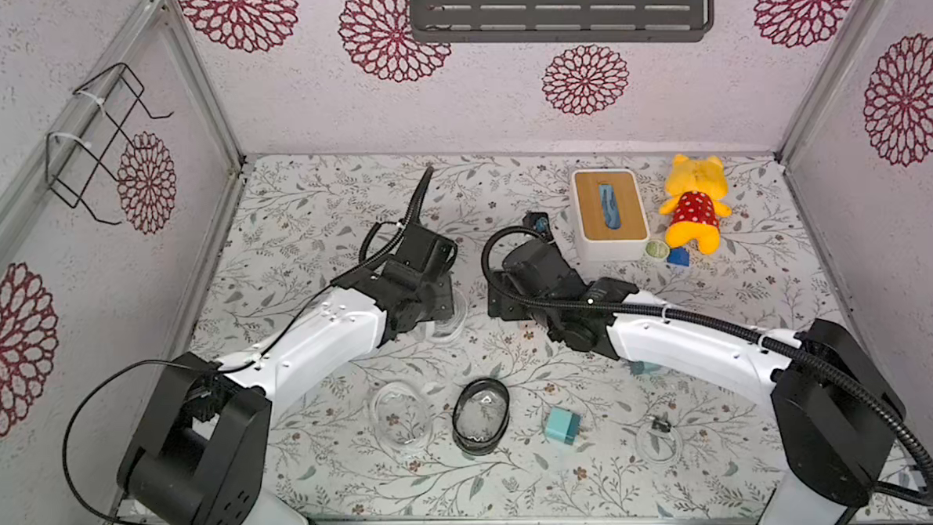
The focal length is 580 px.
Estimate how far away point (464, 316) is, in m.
1.00
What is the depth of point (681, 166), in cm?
115.0
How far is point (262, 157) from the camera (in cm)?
124.4
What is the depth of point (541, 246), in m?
0.67
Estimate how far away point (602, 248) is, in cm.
104.8
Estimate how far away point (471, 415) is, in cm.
89.0
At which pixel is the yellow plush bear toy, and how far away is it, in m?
(695, 208), 1.063 m
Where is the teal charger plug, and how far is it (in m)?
(562, 424), 0.861 m
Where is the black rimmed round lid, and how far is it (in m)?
(481, 410), 0.893 m
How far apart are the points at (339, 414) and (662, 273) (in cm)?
60.1
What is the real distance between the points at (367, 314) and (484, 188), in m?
0.62
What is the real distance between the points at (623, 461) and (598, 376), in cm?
13.3
